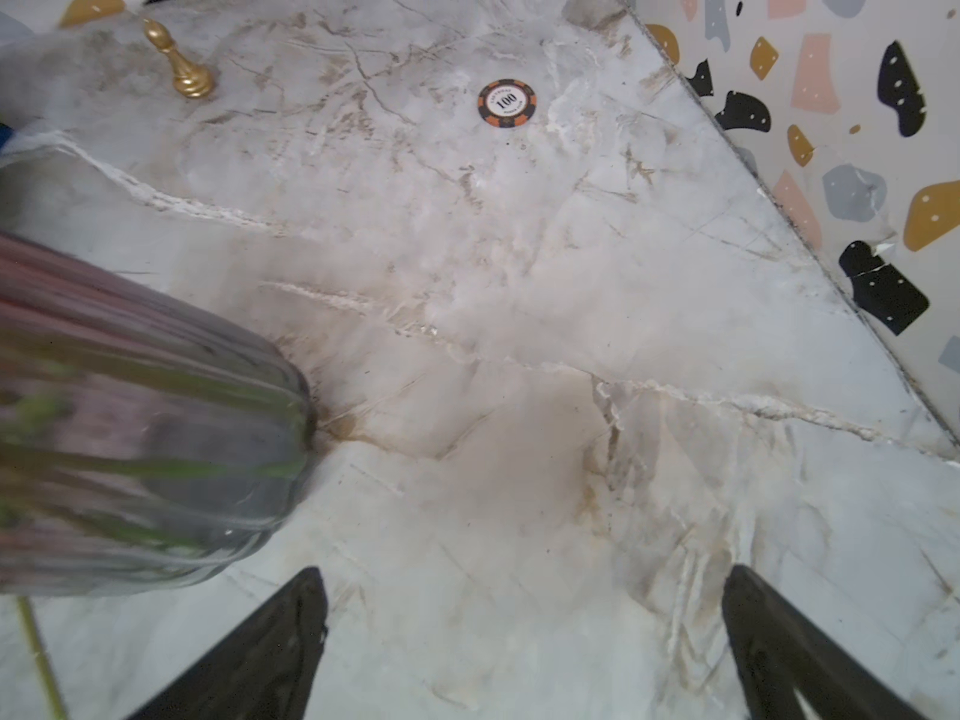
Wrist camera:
**Question:** For alignment with the poker chip, what lateral step should the arm take?
**Answer:** Left 0.6 inches

**Question:** Is the gripper going to be short of the poker chip even after moving 20 inches in the direction it points?
**Answer:** No

